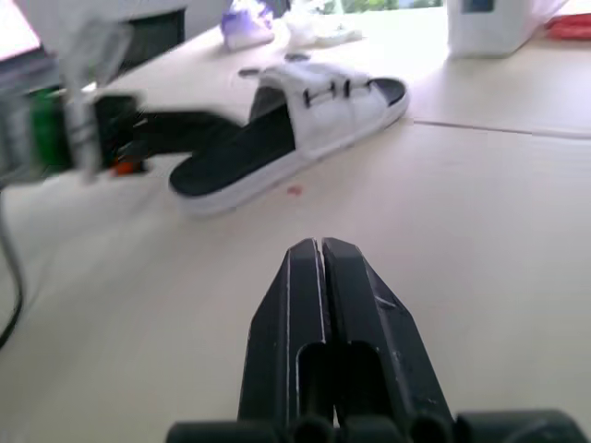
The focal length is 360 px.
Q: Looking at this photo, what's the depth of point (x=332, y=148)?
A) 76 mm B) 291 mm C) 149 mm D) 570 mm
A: B
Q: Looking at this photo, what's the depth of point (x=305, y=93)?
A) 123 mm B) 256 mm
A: B
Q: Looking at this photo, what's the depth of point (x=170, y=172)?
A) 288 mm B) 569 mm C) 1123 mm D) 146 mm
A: A
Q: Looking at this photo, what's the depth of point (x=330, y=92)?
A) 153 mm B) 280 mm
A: B
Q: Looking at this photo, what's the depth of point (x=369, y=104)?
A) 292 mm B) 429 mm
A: A
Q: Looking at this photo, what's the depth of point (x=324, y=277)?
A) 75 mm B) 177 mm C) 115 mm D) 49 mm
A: A
